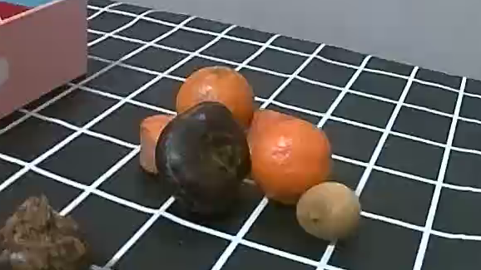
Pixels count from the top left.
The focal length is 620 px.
The small tan round fruit located at 329,209 measures 27 millimetres across.
From where the picture was taken, the glossy dark fruit located at 205,145 is about 270 millimetres away.
